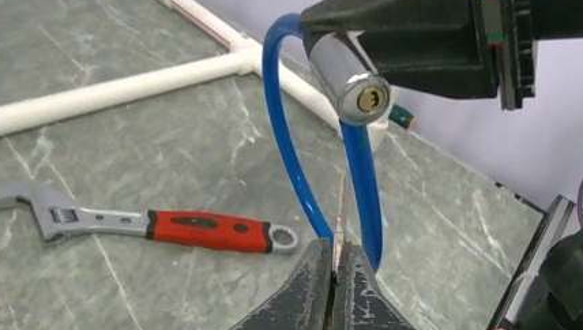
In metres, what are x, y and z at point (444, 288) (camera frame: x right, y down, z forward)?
(0.152, 0.122, 0.563)

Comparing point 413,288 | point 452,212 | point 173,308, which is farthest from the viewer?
point 452,212

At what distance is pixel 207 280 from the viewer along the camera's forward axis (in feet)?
1.640

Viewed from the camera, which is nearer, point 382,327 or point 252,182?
point 382,327

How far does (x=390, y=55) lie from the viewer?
26.8 centimetres

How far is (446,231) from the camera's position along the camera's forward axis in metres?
0.633

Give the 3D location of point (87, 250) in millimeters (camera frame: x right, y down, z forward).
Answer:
(-161, 69, 494)

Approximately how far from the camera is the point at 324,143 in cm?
69.6

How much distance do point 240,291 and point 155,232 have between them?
0.284 feet

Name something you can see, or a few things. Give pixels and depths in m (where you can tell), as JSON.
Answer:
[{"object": "keyhole", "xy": [372, 98], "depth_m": 0.238}, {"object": "key", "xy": [339, 231]}]

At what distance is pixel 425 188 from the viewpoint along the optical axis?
683 millimetres

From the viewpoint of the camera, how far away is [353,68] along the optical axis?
0.786ft

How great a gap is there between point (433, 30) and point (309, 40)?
0.056 m

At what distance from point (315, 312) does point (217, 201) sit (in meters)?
0.487

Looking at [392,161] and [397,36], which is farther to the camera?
[392,161]

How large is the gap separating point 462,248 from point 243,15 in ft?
1.687

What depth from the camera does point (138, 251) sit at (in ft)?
1.661

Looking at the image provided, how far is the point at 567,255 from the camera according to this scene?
17.34 inches
